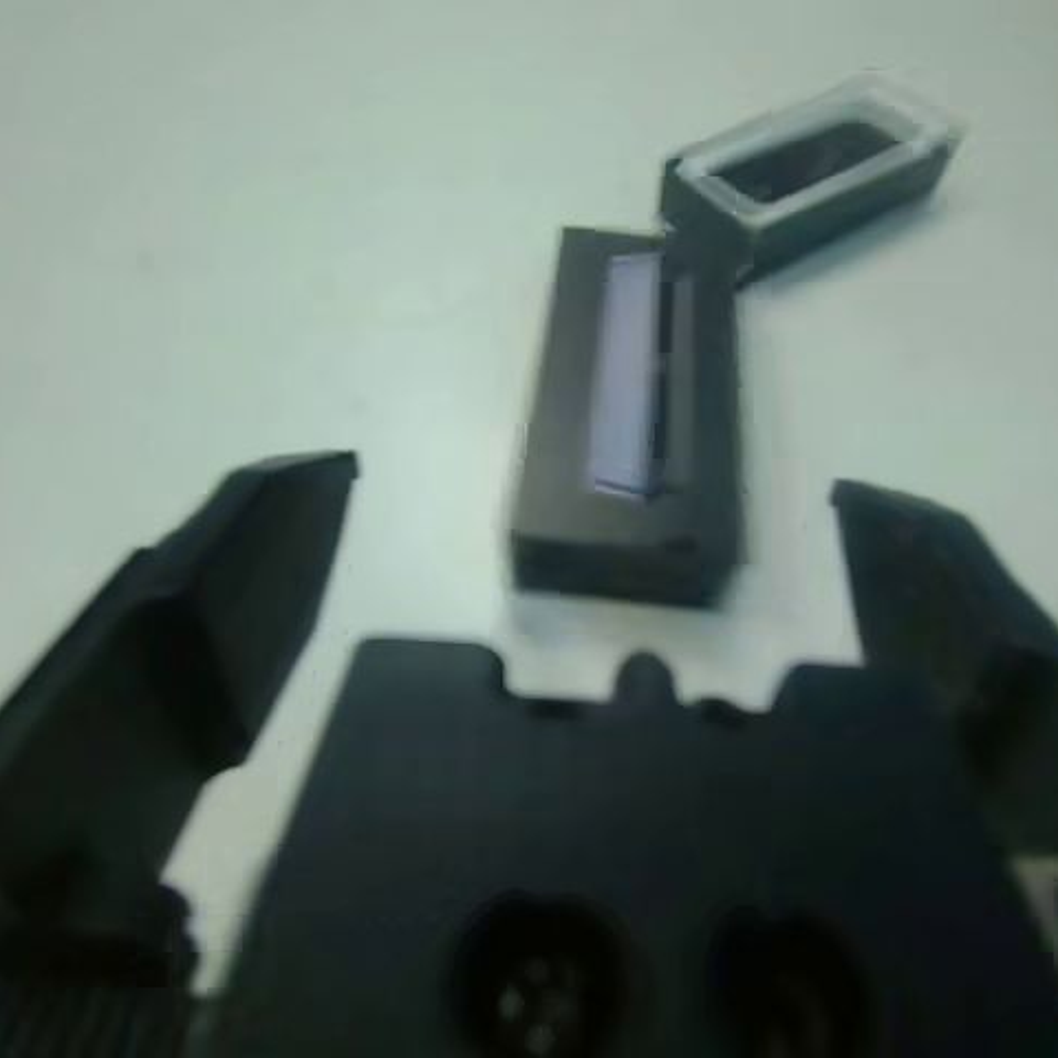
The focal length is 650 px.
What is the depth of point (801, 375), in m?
0.20
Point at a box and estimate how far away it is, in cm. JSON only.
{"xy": [812, 170], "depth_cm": 22.2}
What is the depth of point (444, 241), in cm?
22.1
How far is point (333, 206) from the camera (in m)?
0.23
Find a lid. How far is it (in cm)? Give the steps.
Location: (633, 422)
Edges: (535, 407), (736, 427)
Size in pixels = √((736 − 535)² + (427 − 407)²) = 202 px
True size ≈ 5.0 cm
Distance from the camera = focal length × true size / size in pixels = 650 × 5.0 / 202 = 16.1 cm
